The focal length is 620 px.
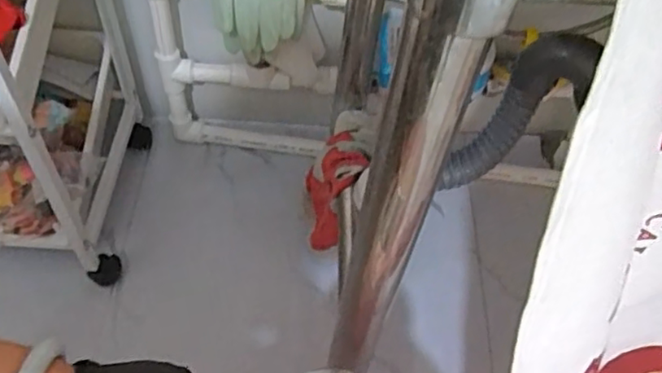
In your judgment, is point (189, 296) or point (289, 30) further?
point (189, 296)

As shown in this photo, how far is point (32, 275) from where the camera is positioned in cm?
77.3

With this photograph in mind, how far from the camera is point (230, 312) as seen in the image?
79.4 centimetres

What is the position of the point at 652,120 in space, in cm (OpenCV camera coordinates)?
(13.9, -2.9, 26.9)

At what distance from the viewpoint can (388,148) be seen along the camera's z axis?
1.110ft

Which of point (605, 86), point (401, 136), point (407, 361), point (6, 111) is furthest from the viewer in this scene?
point (407, 361)

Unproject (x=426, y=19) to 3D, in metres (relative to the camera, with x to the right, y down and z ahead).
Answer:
(0.040, -0.070, 0.260)

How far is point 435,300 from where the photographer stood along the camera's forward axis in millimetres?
799

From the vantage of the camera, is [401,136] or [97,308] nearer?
[401,136]

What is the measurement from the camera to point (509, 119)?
0.590 meters

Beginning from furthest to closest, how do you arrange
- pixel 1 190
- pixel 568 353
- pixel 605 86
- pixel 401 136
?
pixel 1 190
pixel 568 353
pixel 401 136
pixel 605 86

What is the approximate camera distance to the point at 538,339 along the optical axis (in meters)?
0.372

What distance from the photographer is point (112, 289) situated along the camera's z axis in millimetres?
791

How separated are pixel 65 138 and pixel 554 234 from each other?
0.642m

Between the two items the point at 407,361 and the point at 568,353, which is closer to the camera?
the point at 568,353

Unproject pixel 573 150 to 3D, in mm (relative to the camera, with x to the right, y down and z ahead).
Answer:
(104, -15, 267)

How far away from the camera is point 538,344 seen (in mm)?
377

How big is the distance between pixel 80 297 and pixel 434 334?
445 millimetres

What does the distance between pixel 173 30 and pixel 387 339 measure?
475 mm

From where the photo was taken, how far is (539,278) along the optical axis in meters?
0.328

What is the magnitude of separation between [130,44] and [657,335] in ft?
2.504

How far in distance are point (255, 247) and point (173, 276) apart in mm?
114

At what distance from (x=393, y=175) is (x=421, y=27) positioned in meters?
0.105
